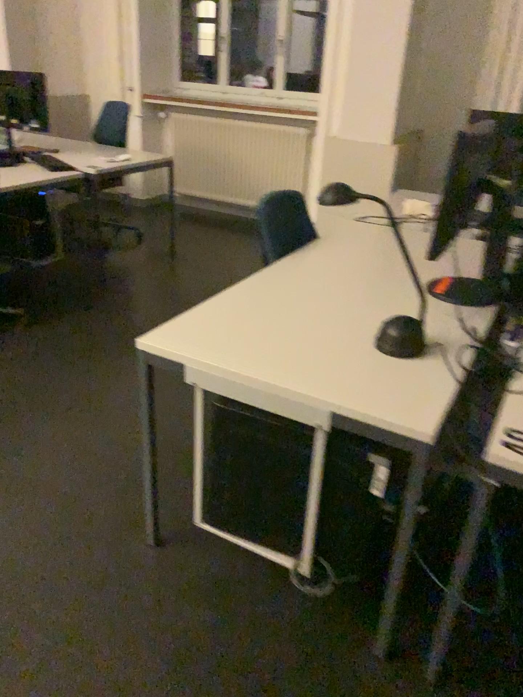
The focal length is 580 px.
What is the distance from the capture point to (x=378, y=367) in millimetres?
1456

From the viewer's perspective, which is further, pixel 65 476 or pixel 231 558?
pixel 65 476

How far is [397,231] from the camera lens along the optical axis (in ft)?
8.93

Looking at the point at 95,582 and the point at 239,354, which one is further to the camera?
the point at 95,582

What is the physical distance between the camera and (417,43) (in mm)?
4090

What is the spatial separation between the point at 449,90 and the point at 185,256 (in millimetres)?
2233

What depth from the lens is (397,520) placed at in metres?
1.53

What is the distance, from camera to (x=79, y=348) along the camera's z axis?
3012mm

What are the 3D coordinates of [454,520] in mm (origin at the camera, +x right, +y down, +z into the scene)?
(668, 616, 1987)

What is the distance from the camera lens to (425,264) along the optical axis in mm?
2314

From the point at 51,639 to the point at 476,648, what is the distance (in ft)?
3.76

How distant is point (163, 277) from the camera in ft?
13.1

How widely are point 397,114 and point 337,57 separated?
0.60 metres

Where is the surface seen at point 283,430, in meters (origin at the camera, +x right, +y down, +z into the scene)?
(0.06, 0.22, 1.45)

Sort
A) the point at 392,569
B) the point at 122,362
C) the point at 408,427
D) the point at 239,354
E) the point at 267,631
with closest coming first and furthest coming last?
the point at 408,427 → the point at 239,354 → the point at 267,631 → the point at 392,569 → the point at 122,362

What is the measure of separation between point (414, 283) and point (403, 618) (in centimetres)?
96

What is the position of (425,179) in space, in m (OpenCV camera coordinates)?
(1.22, -1.19, 4.28)

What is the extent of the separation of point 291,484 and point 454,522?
79 cm

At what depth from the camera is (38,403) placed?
8.32 ft

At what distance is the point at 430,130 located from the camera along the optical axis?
419 centimetres

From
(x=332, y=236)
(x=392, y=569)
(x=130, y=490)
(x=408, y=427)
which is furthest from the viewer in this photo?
(x=332, y=236)

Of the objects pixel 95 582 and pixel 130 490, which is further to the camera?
pixel 130 490

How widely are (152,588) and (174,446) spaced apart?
67 cm
